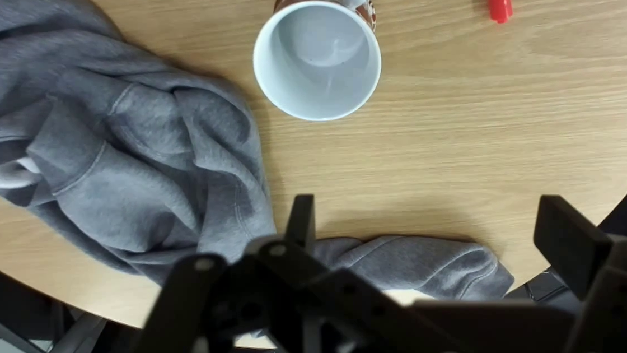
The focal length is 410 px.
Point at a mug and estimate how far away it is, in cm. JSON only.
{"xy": [317, 51], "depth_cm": 37.9}
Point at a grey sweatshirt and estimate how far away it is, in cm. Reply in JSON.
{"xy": [123, 149], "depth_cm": 37.6}
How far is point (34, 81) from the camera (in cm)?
33.2
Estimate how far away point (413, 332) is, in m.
0.076
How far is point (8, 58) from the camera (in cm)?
31.6
